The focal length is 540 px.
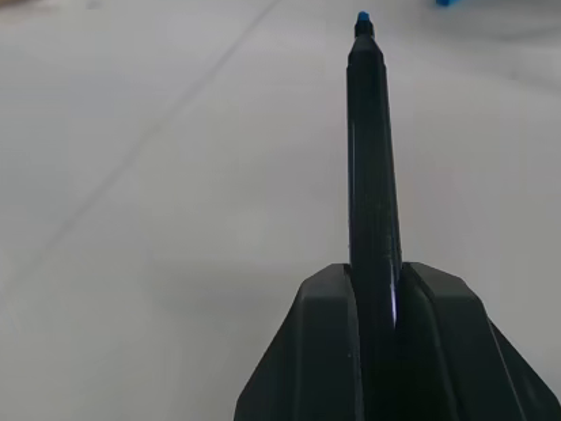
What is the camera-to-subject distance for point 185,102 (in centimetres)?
27.6

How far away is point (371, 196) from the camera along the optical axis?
0.322ft

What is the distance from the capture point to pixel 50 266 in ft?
0.719

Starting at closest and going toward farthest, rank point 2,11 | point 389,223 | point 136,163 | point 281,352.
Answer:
point 281,352, point 389,223, point 136,163, point 2,11

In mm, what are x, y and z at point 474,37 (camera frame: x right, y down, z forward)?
(97, -87, 266)

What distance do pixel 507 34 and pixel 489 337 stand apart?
237 millimetres

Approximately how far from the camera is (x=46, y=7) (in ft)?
1.235

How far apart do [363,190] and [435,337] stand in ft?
0.123

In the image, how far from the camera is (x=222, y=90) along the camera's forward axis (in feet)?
0.907

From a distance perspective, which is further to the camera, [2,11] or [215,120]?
[2,11]

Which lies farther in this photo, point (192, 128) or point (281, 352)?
point (192, 128)

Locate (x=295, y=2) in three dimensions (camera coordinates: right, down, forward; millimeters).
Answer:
(9, -122, 321)

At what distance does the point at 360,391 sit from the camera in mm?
61

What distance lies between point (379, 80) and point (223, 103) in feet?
0.539

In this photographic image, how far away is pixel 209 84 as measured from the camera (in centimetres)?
28.2

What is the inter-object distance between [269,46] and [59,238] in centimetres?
14.7

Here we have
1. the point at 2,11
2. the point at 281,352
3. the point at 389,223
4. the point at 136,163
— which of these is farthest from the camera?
the point at 2,11

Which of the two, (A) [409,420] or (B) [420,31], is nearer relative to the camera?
(A) [409,420]

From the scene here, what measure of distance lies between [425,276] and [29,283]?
18.0 cm

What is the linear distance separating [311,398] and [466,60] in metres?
0.232

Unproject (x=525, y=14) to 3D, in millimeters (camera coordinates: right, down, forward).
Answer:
(126, -101, 271)

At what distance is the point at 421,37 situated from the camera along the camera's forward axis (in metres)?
0.274

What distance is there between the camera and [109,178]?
9.76 inches
